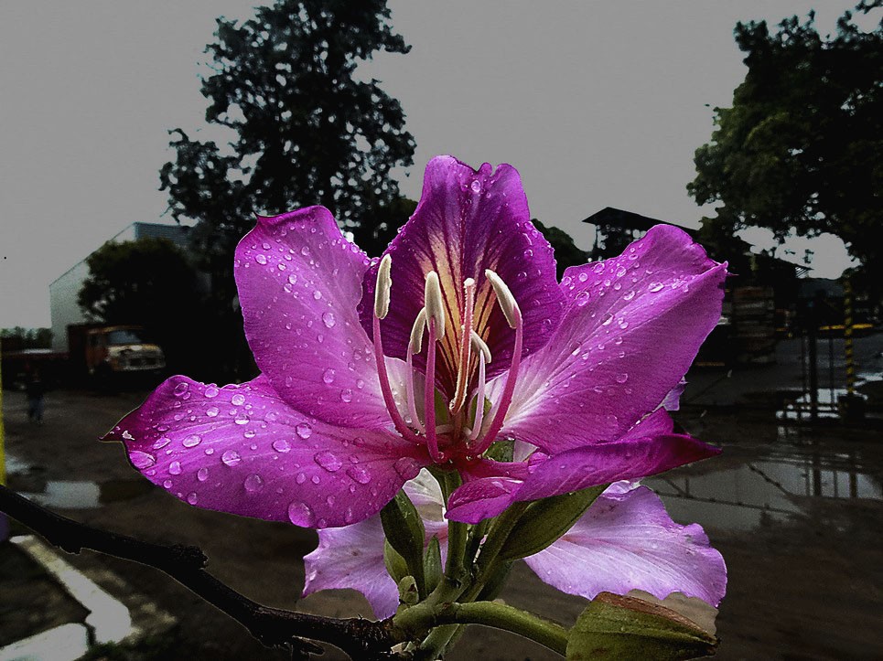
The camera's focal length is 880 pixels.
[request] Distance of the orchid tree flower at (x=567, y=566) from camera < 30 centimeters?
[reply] yes
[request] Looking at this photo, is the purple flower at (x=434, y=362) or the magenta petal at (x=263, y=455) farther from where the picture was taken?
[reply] the purple flower
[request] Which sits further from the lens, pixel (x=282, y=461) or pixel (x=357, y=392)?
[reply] pixel (x=357, y=392)
